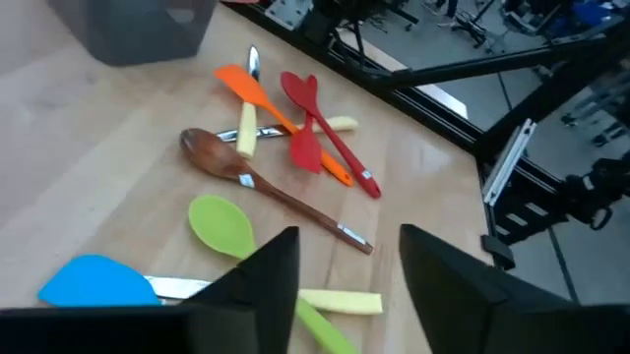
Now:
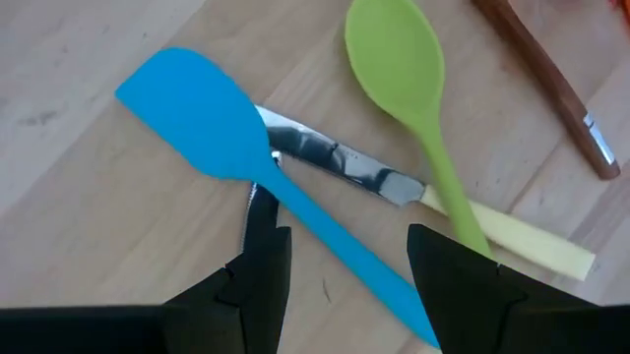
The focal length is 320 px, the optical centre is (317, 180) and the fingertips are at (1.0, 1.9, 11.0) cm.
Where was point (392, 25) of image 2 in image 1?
[215, 210]
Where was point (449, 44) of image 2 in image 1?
[252, 212]
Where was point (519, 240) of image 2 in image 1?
[335, 301]
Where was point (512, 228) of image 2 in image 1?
[331, 296]
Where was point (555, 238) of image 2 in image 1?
[358, 294]
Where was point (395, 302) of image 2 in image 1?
out of view
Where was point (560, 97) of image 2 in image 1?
[320, 219]
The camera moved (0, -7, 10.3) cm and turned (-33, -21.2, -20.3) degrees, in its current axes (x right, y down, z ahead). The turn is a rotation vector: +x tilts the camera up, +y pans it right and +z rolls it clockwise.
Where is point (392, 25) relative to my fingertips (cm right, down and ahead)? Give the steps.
Match in image 1: (215, 210)
Lens distortion: small, but there's too little parallax to triangulate reliably
Depth by eye ≈ 14.8 cm
Right of the camera = (x − centre x) × depth / focal length = (392 − 317) × 14.8 / 320 = 3.5 cm
Down from the camera = (y − centre y) × depth / focal length = (25 − 180) × 14.8 / 320 = -7.2 cm
From the fingertips = (right, down, depth) − fingertips = (3.5, -7.2, 14.8) − (1.0, 1.9, 11.0) = (2.5, -9.1, 3.8) cm
Between the fingers? no
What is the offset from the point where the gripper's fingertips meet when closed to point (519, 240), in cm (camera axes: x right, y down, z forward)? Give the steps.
Match in image 1: (335, 301)
Lens distortion: small
Corrected for the turn = (335, 301) rotated by (33, 21.2, 20.3) degrees = (446, 135)
Disparity in y = 135 − 240 = -105 px
Pixels from centre = 135 − 180 = -45 px
Depth = (focal length × move down − pixels from centre × move ahead) / disparity = (320 × (-7) − (-45) × 10.3) / (-105) = (-2240 − (-463.5)) / (-105) = -1776.5 / (-105) = 16.9 cm
Right of the camera ≈ 10.8 cm
Down from the camera ≈ 3.2 cm
From the fingertips = (right, down, depth) − fingertips = (10.8, 3.2, 16.9) − (1.0, 1.9, 11.0) = (9.8, 1.3, 5.9) cm
Between the fingers? no
